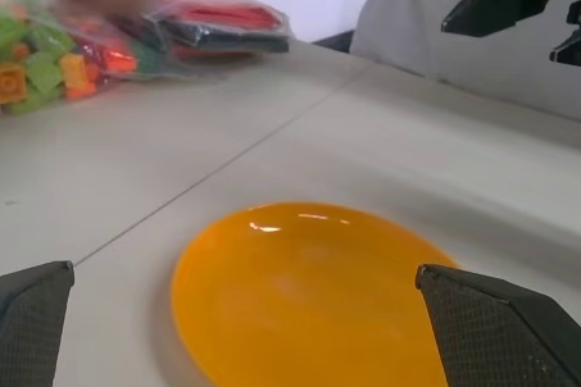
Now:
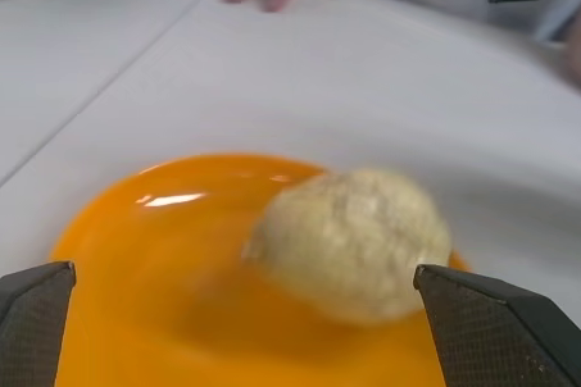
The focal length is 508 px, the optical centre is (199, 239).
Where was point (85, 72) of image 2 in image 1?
[230, 143]
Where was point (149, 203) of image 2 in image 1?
[253, 228]
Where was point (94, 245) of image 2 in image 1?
[212, 246]
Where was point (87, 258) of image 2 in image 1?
[206, 253]
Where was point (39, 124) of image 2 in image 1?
[192, 173]
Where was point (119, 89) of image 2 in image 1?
[252, 156]
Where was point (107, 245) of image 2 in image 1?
[220, 248]
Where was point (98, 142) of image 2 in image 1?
[229, 189]
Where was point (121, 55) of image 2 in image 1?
[259, 133]
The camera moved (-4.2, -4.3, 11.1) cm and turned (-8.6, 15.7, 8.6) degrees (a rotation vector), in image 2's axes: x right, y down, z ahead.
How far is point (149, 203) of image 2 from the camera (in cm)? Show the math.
Same point in image 1: (253, 228)
Lens distortion: small
Without the rotation = (253, 228) rotated by (8.6, -15.7, -8.6) degrees = (105, 153)
Shift in y = 153 − 203 = -50 px
Pixels from centre = 153 − 239 = -86 px
Depth = (focal length × move down − pixels from centre × move ahead) / shift = (508 × (-4.3) − (-86) × 11.1) / (-50) = (-2184.4 − (-954.6)) / (-50) = -1229.8 / (-50) = 24.6 cm
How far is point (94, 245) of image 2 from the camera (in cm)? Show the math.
Same point in image 1: (212, 246)
Lens distortion: small
Without the rotation = (212, 246) rotated by (8.6, -15.7, -8.6) degrees = (65, 177)
Shift in y = 177 − 245 = -68 px
Pixels from centre = 177 − 239 = -62 px
Depth = (focal length × move down − pixels from centre × move ahead) / shift = (508 × (-4.3) − (-62) × 11.1) / (-68) = (-2184.4 − (-688.2)) / (-68) = -1496.2 / (-68) = 22.0 cm
